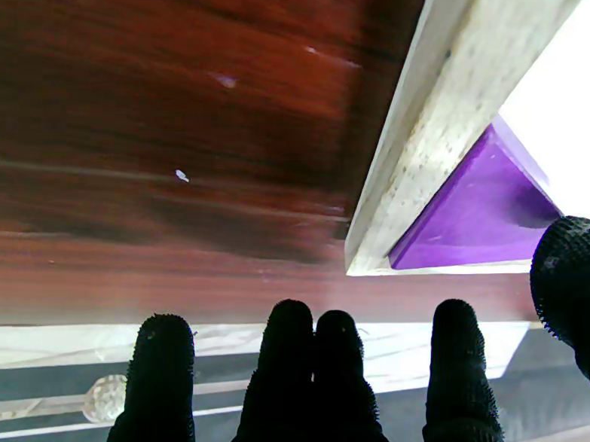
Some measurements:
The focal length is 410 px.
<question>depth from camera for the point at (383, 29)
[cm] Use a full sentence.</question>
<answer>The depth of the point at (383, 29) is 5 centimeters.</answer>
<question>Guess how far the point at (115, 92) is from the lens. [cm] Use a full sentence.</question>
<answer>Along the camera's viewing axis, the point at (115, 92) is 7 centimeters out.</answer>
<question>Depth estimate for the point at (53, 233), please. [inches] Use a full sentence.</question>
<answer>The z-distance from the camera to the point at (53, 233) is 5 inches.</answer>
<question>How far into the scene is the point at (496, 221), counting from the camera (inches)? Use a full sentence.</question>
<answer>The estimated depth of the point at (496, 221) from the camera is 4 inches.</answer>
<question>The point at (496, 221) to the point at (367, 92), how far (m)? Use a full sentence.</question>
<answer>The segment joining the point at (496, 221) and the point at (367, 92) has a length of 0.05 meters.</answer>
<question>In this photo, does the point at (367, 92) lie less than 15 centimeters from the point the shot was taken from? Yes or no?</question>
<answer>yes</answer>
